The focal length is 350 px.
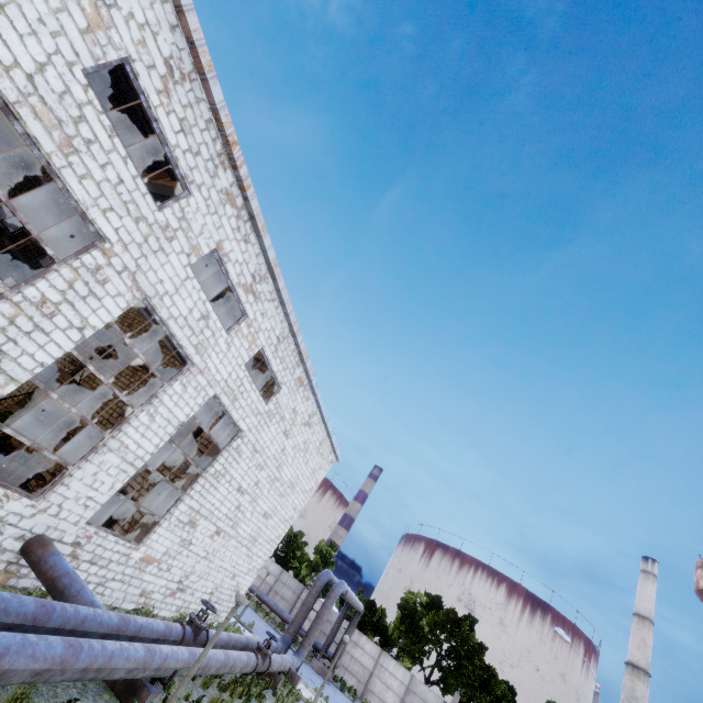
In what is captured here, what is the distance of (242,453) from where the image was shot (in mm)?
15250

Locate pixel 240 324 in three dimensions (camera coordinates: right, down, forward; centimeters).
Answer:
(-399, -96, 1257)

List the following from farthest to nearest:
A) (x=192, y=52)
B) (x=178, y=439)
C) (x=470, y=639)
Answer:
(x=470, y=639) > (x=178, y=439) > (x=192, y=52)

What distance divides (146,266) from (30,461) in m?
13.8

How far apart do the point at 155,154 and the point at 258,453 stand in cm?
1253

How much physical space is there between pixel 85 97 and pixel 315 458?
19082mm

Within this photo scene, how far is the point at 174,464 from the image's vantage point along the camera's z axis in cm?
1386

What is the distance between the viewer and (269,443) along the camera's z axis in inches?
661

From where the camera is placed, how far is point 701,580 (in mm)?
57156

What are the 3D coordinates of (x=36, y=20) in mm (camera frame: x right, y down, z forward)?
(-5456, -5741, 6094)

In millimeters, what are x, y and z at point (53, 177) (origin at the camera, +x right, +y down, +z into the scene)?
(-6012, -3510, 7086)

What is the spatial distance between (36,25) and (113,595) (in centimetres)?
1534

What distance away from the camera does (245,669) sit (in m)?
12.2

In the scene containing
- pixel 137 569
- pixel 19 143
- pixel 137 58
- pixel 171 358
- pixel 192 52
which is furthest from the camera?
pixel 171 358

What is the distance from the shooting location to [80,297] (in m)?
8.08

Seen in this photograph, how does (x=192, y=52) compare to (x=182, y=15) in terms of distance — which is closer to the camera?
(x=182, y=15)

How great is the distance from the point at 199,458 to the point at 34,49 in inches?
529

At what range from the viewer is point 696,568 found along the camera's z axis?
59156 mm

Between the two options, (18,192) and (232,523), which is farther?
(18,192)

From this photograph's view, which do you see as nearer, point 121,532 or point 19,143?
point 19,143

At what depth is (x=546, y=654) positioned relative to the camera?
76.0 metres

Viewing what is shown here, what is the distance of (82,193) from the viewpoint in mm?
7461

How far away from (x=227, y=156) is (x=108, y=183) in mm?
3389
